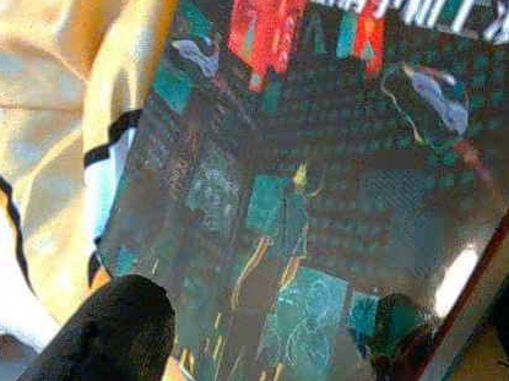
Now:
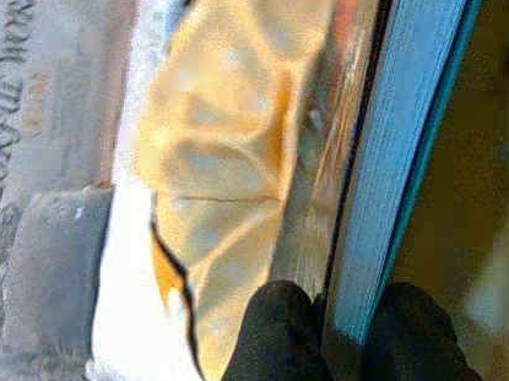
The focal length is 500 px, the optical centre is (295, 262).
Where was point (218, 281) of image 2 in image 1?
[43, 196]
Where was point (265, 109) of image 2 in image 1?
[65, 0]
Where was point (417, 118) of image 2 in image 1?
moved
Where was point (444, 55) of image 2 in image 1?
moved
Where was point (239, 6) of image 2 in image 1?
out of view
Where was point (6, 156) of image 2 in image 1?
out of view
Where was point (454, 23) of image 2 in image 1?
moved
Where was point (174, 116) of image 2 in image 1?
out of view
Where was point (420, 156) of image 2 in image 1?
on the gripper
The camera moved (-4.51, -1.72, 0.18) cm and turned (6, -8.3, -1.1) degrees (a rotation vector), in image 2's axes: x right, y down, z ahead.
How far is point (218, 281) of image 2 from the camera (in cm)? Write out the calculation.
Match in image 1: (43, 196)
Lens distortion: small
With the camera's turn undone = (43, 196) rotated by (-6, 8.3, 1.1) degrees = (131, 247)
Parallax in x = 131 - 218 = -87 px
Pixels from centre = 131 - 295 = -164 px
Depth = (focal length * move right - pixels from centre * move ahead) / parallax = (500 * (-4.51) - (-164) * 0.18) / (-87) = (-2255 - (-29.52)) / (-87) = -2225.48 / (-87) = 25.6 cm
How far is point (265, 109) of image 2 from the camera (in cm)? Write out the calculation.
Match in image 1: (65, 0)
Lens distortion: small
With the camera's turn undone = (65, 0) rotated by (-6, 8.3, 1.1) degrees = (160, 72)
Parallax in x = 160 - 265 = -105 px
Pixels from centre = 160 - 295 = -135 px
Depth = (focal length * move right - pixels from centre * move ahead) / parallax = (500 * (-4.51) - (-135) * 0.18) / (-105) = (-2255 - (-24.3)) / (-105) = -2230.7 / (-105) = 21.2 cm
